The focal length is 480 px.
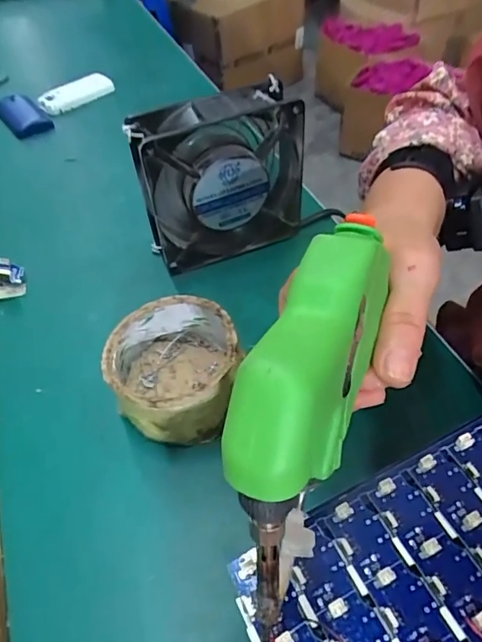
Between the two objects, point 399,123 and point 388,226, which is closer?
point 388,226

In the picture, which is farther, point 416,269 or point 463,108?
point 463,108

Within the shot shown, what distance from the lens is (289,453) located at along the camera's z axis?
146 millimetres

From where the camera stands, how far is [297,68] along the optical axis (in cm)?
258.3

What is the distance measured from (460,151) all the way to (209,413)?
0.239 meters

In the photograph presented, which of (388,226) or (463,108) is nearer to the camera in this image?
(388,226)

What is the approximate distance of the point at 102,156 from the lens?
52.5cm

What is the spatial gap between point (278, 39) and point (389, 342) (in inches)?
98.87

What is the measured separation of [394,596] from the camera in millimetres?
197

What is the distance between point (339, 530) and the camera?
0.214m

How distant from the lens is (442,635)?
0.188 meters

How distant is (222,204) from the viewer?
14.25 inches

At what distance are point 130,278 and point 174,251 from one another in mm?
49

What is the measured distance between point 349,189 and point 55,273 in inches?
54.86

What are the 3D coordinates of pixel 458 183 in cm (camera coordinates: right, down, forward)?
(15.0, -9.5, 33.0)

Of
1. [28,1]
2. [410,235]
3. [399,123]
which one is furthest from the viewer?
[28,1]

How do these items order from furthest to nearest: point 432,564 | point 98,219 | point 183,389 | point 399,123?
point 98,219
point 399,123
point 183,389
point 432,564

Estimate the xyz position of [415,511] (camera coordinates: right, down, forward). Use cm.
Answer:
(8.0, 8.7, 21.9)

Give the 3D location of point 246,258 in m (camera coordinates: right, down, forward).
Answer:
(0.004, -0.053, 0.410)

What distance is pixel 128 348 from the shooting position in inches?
12.50

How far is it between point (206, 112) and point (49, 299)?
19.2 cm

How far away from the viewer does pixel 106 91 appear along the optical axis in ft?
2.035

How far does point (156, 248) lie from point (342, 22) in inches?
86.33
